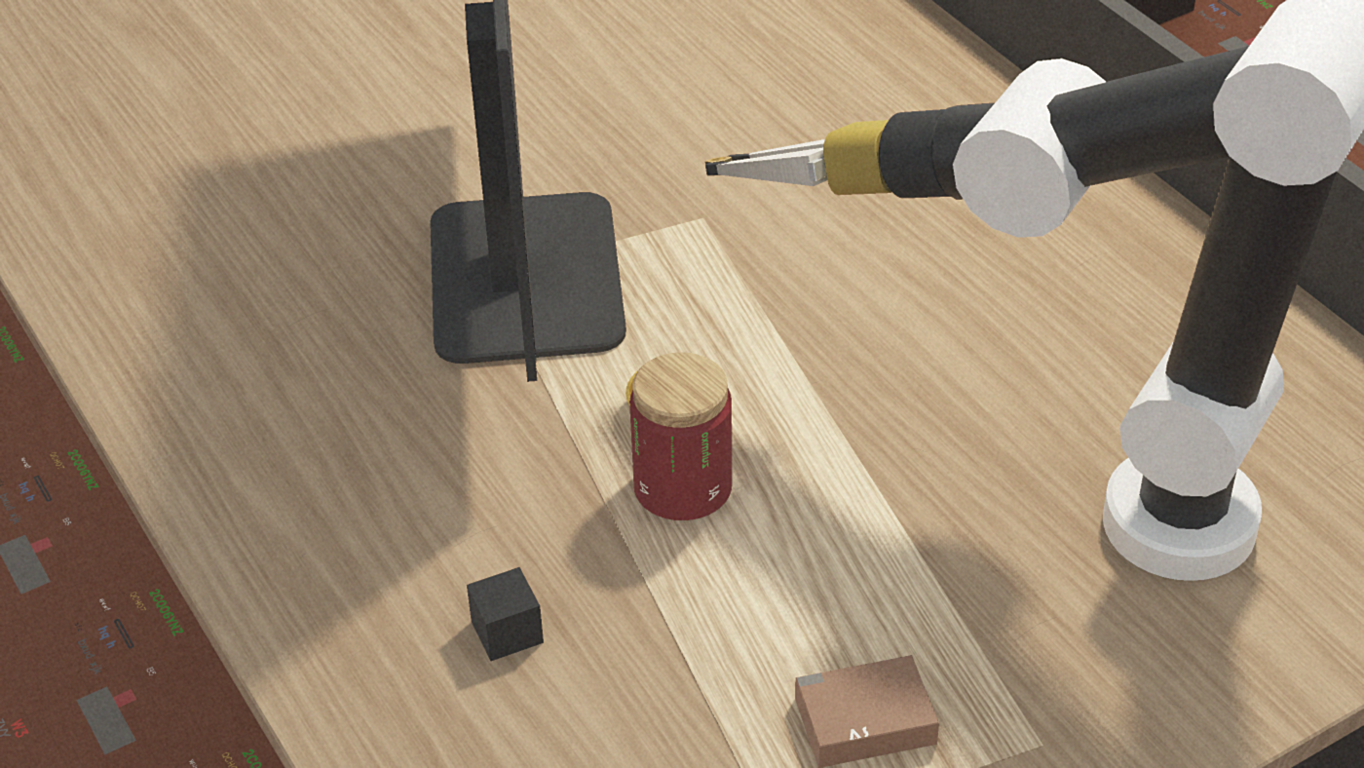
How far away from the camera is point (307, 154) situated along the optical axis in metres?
2.117

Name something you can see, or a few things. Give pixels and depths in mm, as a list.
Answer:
- box [866,710]: 1571 mm
- jar [681,436]: 1675 mm

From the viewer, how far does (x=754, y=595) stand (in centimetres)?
168.8

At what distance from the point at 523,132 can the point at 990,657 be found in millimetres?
780

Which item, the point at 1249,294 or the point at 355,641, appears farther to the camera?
the point at 355,641

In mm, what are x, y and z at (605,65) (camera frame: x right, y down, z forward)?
(-78, -326, 2217)

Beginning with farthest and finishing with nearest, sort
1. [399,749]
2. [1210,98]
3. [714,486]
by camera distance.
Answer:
[714,486] > [399,749] > [1210,98]

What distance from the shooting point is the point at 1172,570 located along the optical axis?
5.520 feet

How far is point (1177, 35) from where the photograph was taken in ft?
10.902

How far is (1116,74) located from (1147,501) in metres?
0.537

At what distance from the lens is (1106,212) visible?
202.7cm

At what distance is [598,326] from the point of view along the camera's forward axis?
1.906 meters

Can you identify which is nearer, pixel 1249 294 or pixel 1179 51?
pixel 1249 294

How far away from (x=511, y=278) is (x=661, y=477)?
0.311 metres

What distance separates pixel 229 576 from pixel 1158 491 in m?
0.733

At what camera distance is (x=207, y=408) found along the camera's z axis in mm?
1856

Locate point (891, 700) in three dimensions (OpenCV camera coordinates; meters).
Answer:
(0.153, 0.231, 1.577)

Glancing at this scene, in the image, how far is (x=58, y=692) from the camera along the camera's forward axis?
2.426 metres
